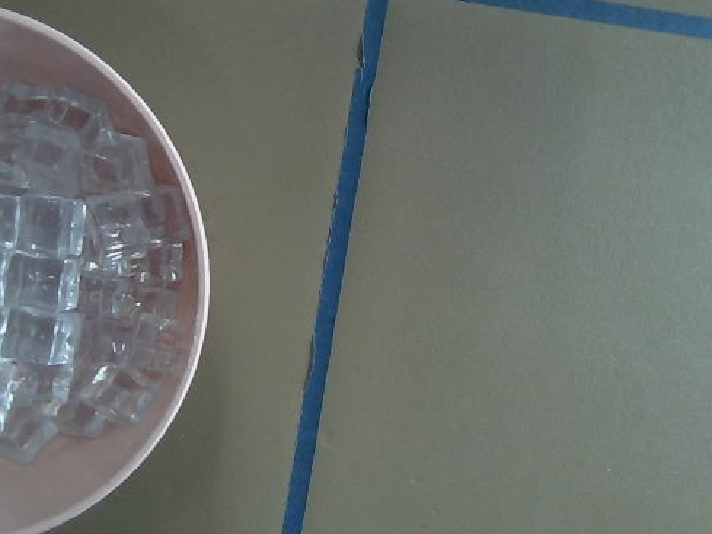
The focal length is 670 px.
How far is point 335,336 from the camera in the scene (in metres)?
0.339

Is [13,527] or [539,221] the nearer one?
[13,527]

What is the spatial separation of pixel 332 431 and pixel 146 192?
0.495 ft

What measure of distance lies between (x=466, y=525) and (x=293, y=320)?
0.448ft

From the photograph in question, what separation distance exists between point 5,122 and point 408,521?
269 millimetres

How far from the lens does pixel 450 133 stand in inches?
13.16

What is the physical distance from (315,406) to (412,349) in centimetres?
5.7

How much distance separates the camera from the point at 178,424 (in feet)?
1.111

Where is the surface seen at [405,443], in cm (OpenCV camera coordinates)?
(2.5, 8.9, 34.3)

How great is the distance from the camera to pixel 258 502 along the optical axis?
1.125 feet

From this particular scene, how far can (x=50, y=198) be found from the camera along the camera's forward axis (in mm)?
275

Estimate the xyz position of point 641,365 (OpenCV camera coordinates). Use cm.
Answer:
(14.2, 4.9, 34.5)

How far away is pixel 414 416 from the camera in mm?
343

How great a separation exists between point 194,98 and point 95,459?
175mm

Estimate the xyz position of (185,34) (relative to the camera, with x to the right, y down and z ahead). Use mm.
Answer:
(-84, -115, 327)

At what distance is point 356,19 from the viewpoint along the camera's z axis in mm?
329

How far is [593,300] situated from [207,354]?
19.5 cm

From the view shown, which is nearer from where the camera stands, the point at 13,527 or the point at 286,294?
the point at 13,527

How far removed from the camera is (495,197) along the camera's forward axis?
1.106 ft

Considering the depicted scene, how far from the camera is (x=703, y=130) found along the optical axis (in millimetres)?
339

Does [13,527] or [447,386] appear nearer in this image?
[13,527]
